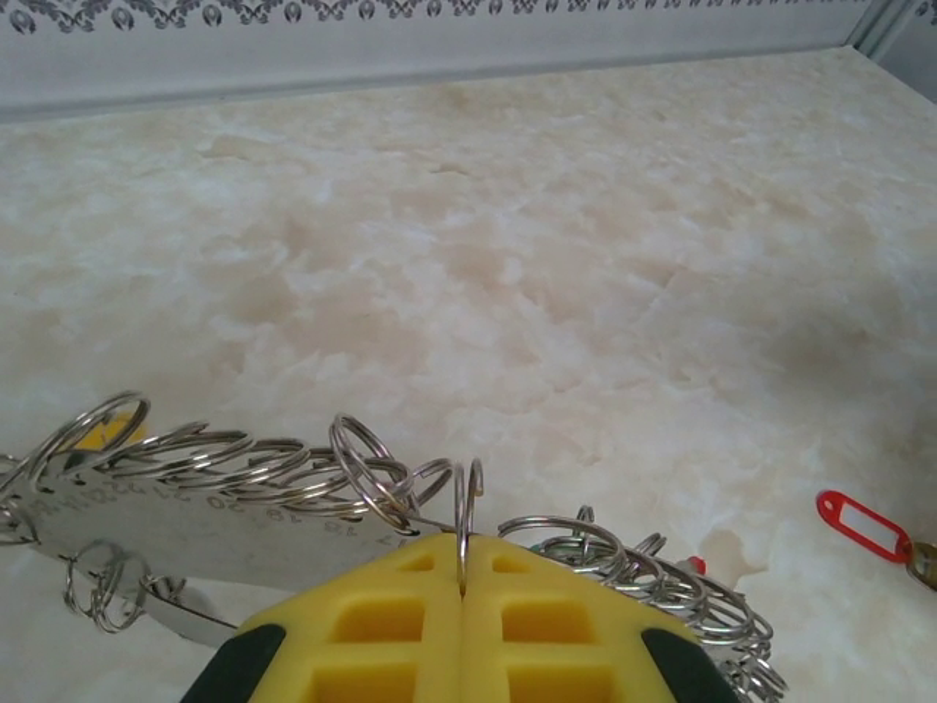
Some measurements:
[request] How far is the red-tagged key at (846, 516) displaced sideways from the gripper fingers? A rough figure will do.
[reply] Right by 21 cm.
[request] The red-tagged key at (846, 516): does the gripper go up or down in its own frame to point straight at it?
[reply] Down.
